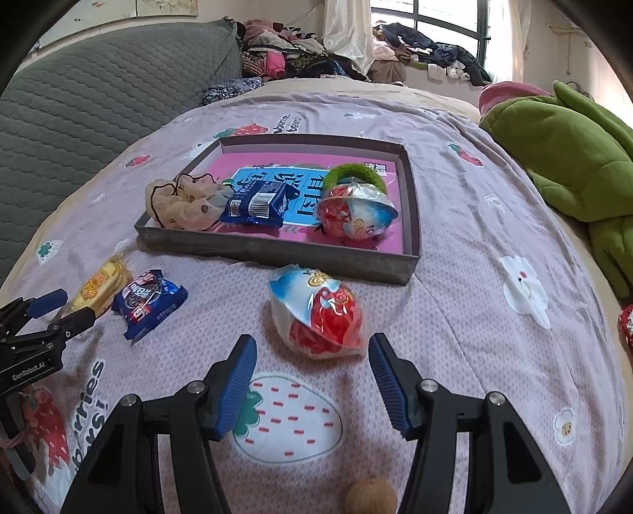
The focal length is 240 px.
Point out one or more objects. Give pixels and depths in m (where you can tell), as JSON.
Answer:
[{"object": "walnut", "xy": [370, 496]}, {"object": "grey tray", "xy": [277, 253], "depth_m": 0.203}, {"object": "green blanket", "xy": [574, 158]}, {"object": "window", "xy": [452, 18]}, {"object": "wrapped toy egg", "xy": [319, 312], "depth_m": 0.130}, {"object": "yellow cake packet", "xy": [99, 287]}]

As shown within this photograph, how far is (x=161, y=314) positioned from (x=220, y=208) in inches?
4.90

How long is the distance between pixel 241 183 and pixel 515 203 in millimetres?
411

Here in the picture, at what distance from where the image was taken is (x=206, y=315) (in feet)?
0.586

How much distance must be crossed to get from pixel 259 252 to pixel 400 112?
0.587 m

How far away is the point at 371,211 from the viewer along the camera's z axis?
0.621 ft

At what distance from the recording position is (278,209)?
0.753 ft

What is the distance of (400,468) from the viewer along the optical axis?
0.340 ft

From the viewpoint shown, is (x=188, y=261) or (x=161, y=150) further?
(x=161, y=150)

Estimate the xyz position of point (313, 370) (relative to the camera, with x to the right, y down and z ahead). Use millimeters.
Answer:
(0, 61, 150)

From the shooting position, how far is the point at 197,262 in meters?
0.221

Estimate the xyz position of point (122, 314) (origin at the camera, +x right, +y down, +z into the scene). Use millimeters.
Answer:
(-165, 32, 159)

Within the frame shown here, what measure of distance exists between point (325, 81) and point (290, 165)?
3.767 ft

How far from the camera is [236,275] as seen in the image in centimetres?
20.6

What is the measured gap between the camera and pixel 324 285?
13.9 centimetres

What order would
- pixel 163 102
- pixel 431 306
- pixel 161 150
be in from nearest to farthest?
1. pixel 431 306
2. pixel 161 150
3. pixel 163 102

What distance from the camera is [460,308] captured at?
175 millimetres

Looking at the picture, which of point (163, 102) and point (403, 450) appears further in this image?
point (163, 102)
